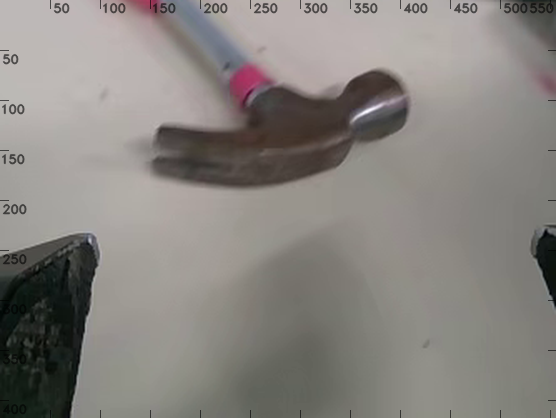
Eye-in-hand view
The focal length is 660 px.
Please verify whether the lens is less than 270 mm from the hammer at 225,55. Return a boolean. true
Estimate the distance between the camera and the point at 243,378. 136 mm
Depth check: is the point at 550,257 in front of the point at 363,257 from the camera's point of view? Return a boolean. true
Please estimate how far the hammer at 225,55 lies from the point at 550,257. 115 mm
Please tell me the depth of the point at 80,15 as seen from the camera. 195 mm
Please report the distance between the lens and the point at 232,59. 186 mm
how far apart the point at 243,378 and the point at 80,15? 122 mm
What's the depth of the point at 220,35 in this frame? 191 mm
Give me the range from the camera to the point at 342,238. 166 mm
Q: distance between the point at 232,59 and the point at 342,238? 61 mm
